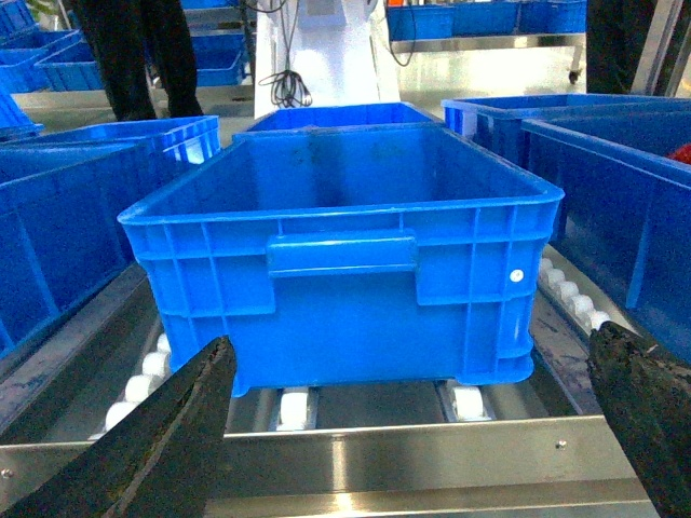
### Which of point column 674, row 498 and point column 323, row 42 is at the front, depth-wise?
Point column 674, row 498 is nearer the lens.

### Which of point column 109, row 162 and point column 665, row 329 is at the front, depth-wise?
Point column 665, row 329 is nearer the lens.

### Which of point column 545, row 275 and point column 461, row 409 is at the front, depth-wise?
Point column 461, row 409 is nearer the lens.

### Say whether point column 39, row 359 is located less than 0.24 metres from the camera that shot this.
No

